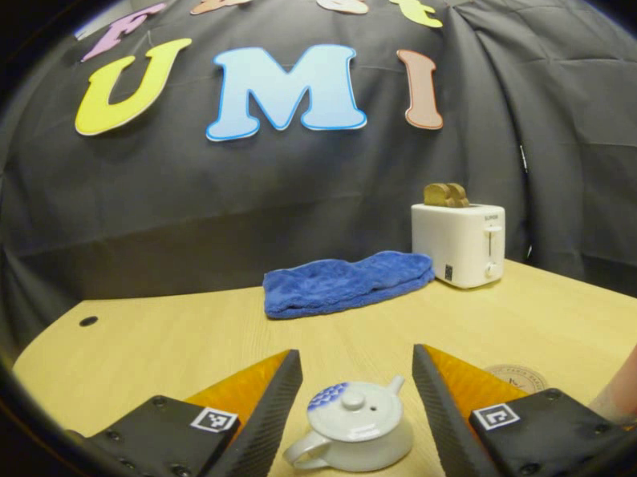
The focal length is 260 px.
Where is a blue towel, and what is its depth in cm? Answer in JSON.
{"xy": [330, 285], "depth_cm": 47.2}
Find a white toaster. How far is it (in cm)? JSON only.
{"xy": [458, 233], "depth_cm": 42.5}
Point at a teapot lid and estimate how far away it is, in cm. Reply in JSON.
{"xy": [355, 411], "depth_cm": 11.3}
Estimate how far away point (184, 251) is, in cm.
47.6
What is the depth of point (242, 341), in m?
0.324
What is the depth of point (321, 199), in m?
0.555
